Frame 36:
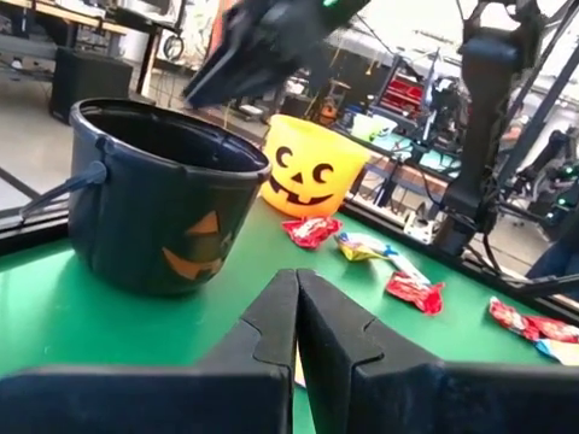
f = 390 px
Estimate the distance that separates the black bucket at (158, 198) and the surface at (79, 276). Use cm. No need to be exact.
12
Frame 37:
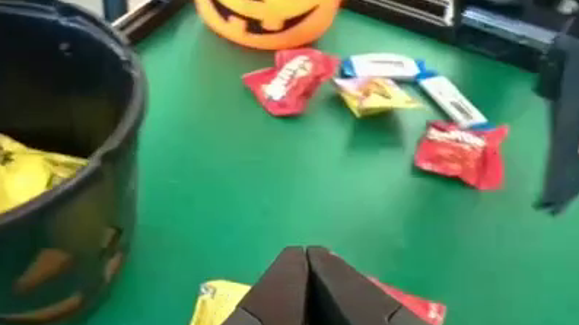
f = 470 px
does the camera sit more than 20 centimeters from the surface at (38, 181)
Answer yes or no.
yes
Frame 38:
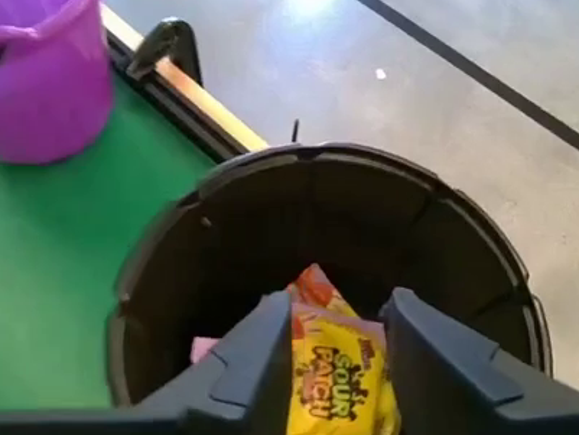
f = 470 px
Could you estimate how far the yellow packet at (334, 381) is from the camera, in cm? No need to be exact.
26
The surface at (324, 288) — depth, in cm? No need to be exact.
32
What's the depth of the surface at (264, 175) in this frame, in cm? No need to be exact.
24
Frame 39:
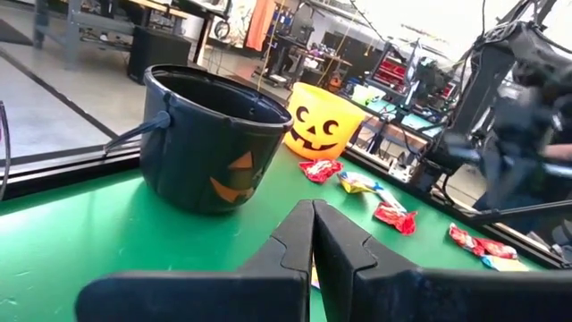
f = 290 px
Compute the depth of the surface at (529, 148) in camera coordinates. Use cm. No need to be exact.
38
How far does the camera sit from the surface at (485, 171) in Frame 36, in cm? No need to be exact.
62
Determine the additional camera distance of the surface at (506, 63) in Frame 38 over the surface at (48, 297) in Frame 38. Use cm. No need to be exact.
145
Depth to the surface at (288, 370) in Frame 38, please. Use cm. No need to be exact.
9
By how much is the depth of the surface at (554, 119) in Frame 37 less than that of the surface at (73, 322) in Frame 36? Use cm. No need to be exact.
5
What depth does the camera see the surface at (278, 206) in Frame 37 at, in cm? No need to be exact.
36
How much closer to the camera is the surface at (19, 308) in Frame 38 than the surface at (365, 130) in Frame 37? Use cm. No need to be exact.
13
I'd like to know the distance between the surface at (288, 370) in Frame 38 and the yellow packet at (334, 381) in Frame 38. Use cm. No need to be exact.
18
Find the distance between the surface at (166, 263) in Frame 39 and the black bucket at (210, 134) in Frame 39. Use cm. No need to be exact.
13
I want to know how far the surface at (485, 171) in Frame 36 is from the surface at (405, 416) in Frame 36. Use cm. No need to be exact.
65
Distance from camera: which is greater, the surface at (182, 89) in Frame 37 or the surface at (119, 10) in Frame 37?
surface at (119, 10) in Frame 37
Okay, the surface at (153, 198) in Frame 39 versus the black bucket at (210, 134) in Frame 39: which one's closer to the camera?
black bucket at (210, 134) in Frame 39
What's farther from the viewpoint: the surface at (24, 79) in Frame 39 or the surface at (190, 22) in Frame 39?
surface at (190, 22) in Frame 39
